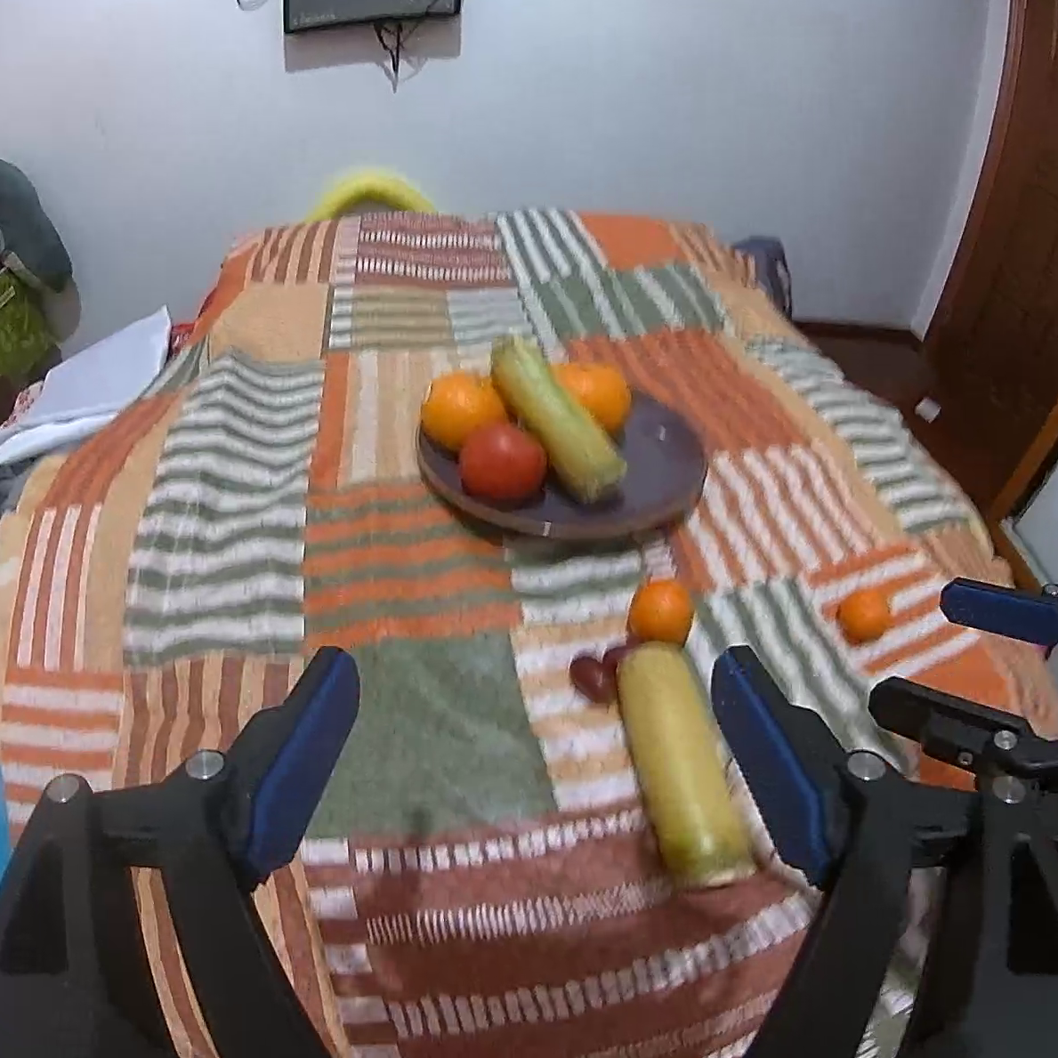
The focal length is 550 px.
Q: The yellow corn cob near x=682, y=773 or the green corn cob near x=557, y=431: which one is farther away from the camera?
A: The green corn cob
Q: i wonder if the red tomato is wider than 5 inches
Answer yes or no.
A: No
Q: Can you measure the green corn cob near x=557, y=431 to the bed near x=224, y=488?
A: Roughly 8.6 inches
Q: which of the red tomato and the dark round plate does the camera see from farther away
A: The dark round plate
